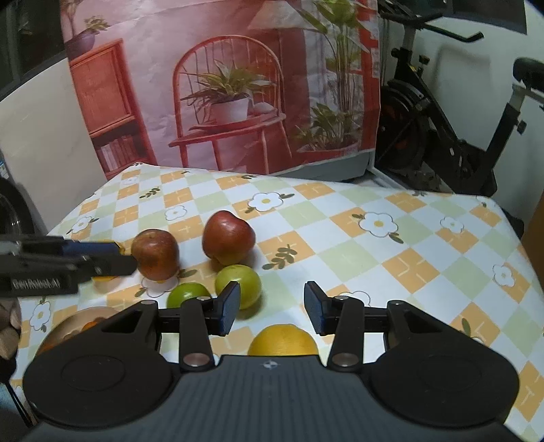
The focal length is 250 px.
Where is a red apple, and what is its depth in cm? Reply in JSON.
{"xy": [227, 237], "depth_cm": 27.6}
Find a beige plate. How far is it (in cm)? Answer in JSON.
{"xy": [74, 323], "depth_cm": 22.3}
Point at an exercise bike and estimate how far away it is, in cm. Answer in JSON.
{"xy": [407, 141], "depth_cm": 107.8}
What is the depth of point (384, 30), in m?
0.891
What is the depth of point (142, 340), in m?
0.061
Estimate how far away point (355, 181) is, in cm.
127.7
